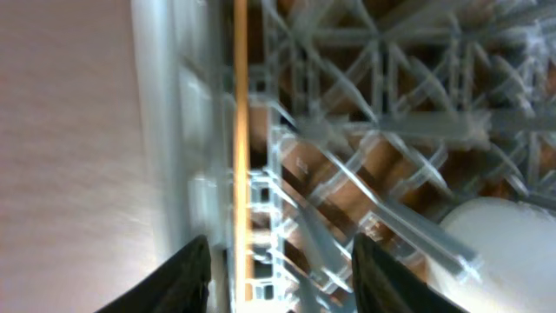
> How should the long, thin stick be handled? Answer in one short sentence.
Pinch it gently so it doesn't slip or snap.
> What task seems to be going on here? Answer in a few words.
Handling items in a dish rack
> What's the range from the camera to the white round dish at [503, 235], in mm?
Estimated at 140 mm.
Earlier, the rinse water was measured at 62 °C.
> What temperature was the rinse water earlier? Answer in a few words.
62 °C
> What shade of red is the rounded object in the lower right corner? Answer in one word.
White
